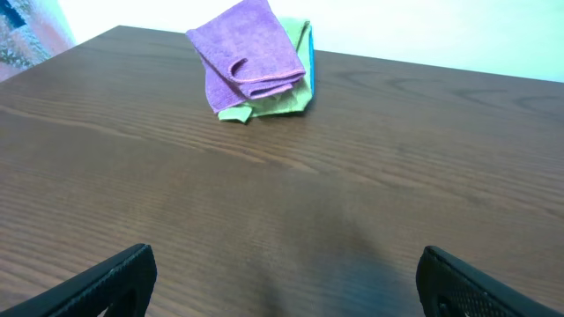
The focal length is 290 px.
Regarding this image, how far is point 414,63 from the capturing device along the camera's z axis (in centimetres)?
55.9

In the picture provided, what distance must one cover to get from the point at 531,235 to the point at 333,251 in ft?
0.648

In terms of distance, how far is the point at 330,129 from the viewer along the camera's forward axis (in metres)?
0.390

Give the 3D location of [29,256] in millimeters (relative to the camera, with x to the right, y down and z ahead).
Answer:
(-218, 84, 242)

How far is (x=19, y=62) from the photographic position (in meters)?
0.685

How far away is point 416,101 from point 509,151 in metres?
0.144

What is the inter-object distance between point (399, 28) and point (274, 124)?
0.348 meters

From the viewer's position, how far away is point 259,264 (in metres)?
0.245

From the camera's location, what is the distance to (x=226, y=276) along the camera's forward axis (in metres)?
0.235

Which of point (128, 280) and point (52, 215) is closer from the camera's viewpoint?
point (128, 280)

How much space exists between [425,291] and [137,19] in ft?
2.622

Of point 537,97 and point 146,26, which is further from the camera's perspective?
point 146,26

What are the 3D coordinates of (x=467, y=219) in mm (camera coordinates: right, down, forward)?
(184, 61, 286)

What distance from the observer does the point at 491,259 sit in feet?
0.836

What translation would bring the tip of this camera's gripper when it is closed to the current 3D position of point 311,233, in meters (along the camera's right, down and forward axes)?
(0.026, 0.037, 0.173)

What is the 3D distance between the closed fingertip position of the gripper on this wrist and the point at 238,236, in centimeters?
17.8

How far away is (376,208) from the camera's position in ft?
0.962

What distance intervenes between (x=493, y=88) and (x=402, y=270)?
424mm

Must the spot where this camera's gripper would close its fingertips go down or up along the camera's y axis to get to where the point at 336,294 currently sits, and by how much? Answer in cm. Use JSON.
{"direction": "down", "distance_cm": 7.5}

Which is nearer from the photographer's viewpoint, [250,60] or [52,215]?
[52,215]

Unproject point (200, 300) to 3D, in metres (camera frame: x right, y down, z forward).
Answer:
(-0.065, 0.110, 0.221)

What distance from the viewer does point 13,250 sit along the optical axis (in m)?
0.245

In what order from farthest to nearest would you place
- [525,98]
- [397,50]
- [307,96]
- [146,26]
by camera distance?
1. [146,26]
2. [397,50]
3. [525,98]
4. [307,96]

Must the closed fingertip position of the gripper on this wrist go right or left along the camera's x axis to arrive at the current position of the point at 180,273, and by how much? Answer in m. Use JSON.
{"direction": "left", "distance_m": 0.086}

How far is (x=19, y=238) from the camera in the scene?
25.4cm

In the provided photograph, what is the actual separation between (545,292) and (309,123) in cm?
29.1

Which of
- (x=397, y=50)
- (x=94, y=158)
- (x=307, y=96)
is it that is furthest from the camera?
(x=397, y=50)
